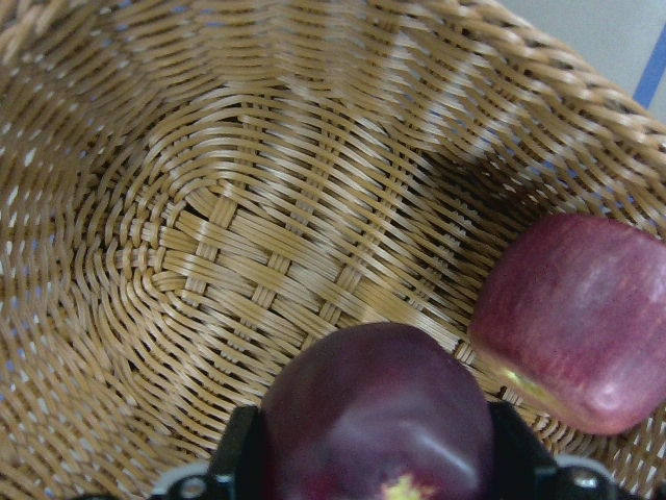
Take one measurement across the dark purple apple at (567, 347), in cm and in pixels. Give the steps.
Actual span ≈ 7.9 cm
Endpoints: (567, 215), (567, 423)
Apparent span = 423 - 215 = 208 px
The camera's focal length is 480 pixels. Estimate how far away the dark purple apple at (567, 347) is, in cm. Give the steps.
Depth = focal length × actual span / apparent span = 480 × 7.9 / 208 = 18.2 cm
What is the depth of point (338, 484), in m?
0.117
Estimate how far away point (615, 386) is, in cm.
16.4
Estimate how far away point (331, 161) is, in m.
0.212
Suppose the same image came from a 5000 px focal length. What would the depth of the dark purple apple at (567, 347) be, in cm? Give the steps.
Depth = focal length × actual span / apparent span = 5000 × 7.9 / 208 = 189.9 cm
